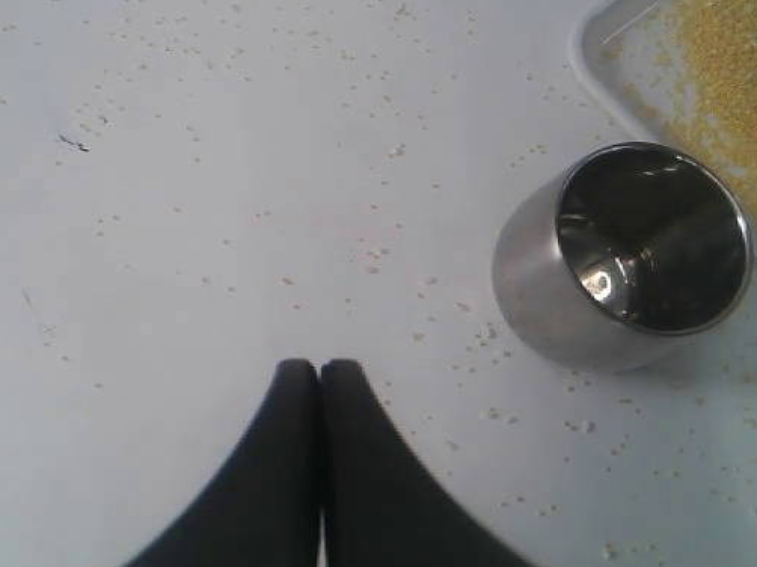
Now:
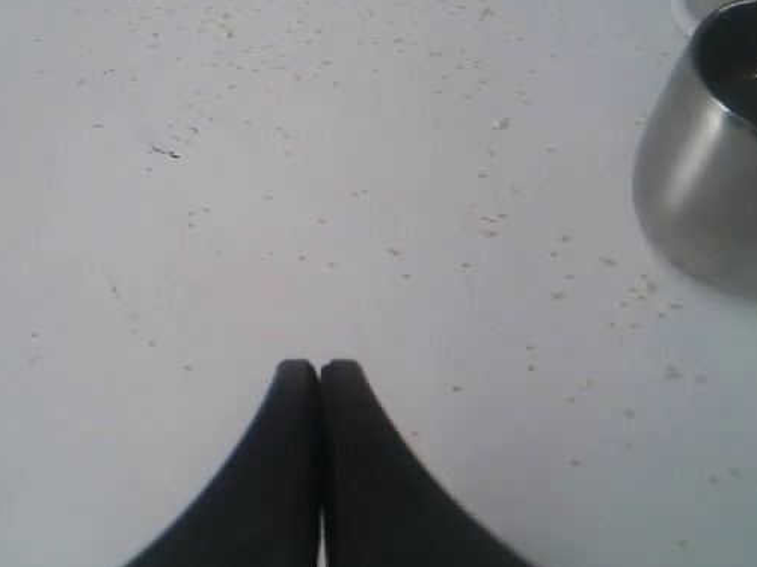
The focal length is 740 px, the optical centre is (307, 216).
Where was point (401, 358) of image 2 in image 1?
hidden
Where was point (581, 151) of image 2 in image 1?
[461, 190]
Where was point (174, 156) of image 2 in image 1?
[83, 149]
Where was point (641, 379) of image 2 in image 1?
[470, 419]
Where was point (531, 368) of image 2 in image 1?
[388, 404]
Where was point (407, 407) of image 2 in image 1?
hidden
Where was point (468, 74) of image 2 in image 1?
[374, 86]
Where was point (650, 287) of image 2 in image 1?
[492, 334]
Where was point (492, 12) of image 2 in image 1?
[406, 11]
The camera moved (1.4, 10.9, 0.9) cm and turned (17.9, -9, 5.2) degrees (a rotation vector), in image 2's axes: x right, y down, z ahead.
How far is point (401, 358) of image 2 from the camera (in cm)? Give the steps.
In image 1: hidden, so can't triangulate
Depth by eye ≈ 25.3 cm
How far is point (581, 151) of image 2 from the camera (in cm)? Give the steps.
In image 1: (461, 190)
Lens distortion: small
Without the rotation = (461, 190) rotated by (-17.9, 9, -5.2) degrees = (604, 410)
Parallax in y = 410 - 151 = 259 px
Pixels from centre = 410 - 216 = 194 px
Depth = (focal length · move down - pixels from centre · move ahead) / parallax = (740 · 10.9 - 194 · 0.9) / 259 = (8066 - 174.6) / 259 = 7891.4 / 259 = 30.5 cm
